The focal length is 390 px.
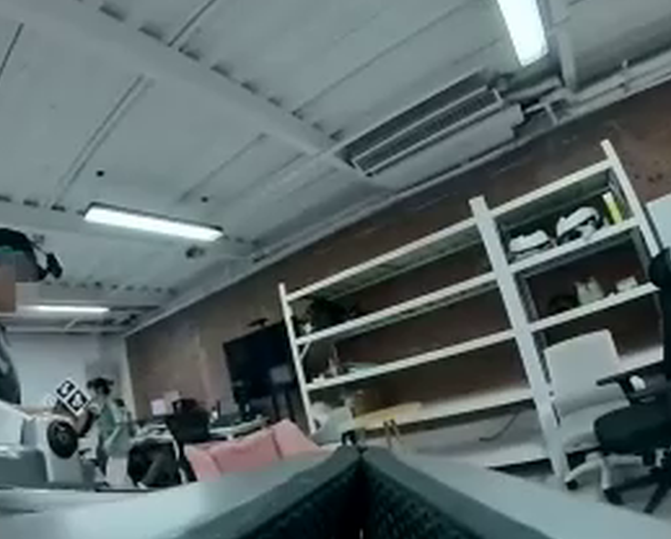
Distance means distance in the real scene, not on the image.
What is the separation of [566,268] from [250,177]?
278.9cm

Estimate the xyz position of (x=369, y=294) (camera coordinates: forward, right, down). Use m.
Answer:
(3.866, 0.333, 0.247)

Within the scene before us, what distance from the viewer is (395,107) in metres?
2.78

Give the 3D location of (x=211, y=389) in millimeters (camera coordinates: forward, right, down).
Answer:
(5099, -1686, 1629)

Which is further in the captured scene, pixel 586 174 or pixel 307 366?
pixel 307 366

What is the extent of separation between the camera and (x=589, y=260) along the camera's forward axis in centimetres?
271.8

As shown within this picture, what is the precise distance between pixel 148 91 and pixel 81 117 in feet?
1.67

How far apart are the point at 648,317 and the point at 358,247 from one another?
269.8 cm

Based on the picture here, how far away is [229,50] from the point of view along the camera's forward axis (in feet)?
6.76

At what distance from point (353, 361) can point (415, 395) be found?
2.432ft

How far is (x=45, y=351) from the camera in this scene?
4755 mm

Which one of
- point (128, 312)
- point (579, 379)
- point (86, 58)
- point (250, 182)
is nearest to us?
point (86, 58)

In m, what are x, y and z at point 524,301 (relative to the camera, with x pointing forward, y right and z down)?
(2.691, 1.388, 0.245)

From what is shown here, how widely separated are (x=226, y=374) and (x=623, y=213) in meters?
4.66

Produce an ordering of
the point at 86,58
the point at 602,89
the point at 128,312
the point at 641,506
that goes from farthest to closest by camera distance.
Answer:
the point at 128,312
the point at 602,89
the point at 86,58
the point at 641,506

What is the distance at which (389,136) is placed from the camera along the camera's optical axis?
2920 mm

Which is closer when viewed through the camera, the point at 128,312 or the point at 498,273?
the point at 498,273

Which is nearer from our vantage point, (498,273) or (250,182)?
(498,273)

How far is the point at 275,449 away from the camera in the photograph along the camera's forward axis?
2033mm

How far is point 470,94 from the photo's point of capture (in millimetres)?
2554

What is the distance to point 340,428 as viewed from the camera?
113.89 inches

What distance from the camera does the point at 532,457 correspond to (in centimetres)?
231.3

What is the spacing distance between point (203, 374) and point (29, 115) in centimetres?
399.6
